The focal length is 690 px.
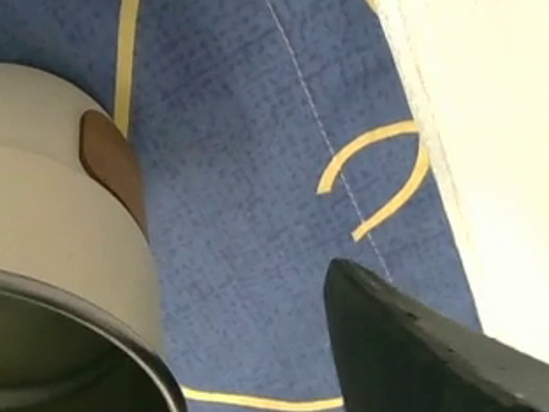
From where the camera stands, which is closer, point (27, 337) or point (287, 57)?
point (27, 337)

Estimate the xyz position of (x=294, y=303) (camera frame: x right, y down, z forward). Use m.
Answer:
(0.005, 0.029, 0.208)

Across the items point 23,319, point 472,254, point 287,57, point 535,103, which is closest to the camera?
point 23,319

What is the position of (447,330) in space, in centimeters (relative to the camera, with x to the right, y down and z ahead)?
(2.5, 1.8, 11.0)

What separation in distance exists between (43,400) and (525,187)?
0.140 metres

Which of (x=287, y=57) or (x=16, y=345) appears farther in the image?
(x=287, y=57)

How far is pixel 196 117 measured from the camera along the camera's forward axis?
6.54 inches

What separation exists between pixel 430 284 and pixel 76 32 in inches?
5.04

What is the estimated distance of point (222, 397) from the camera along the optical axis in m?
0.224

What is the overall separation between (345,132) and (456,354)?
89mm

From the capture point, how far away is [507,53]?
17.7cm

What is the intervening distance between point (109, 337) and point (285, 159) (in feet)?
0.310

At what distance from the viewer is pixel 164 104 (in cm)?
16.3

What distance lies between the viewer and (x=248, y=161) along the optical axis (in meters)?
0.177

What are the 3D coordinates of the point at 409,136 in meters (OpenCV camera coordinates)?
(0.034, -0.018, 0.184)

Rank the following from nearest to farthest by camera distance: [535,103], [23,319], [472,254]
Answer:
[23,319] < [535,103] < [472,254]

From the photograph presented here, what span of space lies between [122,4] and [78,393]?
0.084 meters

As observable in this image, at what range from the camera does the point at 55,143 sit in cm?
12.2

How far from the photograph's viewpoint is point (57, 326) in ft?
0.461

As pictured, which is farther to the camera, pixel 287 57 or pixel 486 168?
pixel 486 168

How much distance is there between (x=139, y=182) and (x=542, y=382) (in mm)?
98

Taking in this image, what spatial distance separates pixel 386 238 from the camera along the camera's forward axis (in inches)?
7.94

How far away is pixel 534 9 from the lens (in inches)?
6.78
